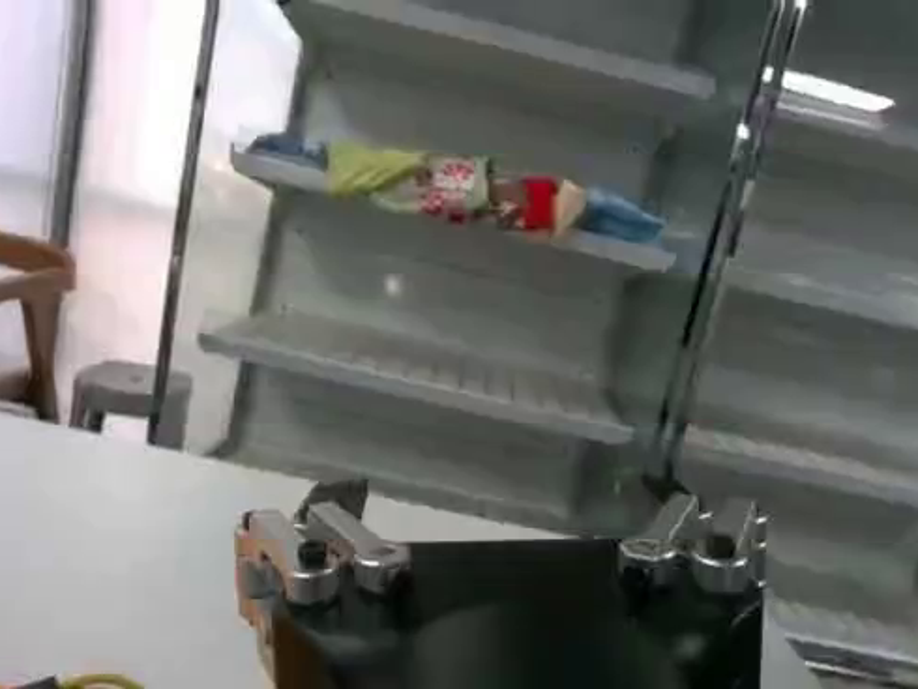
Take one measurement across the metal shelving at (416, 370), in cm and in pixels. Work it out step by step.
Physical span ≈ 87.0 cm
Edges: (225, 326), (617, 417)
Span in pixels = √((617 - 225)² + (417 - 326)²) = 402 px
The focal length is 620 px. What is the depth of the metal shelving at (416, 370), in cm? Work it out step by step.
Distance from the camera = focal length × physical span / span in pixels = 620 × 87.0 / 402 = 134.2 cm
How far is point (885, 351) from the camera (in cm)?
146.9
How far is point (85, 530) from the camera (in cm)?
41.7
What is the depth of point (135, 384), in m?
1.567
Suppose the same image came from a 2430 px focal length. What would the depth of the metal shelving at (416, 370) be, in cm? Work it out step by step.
Distance from the camera = focal length × physical span / span in pixels = 2430 × 87.0 / 402 = 525.9 cm
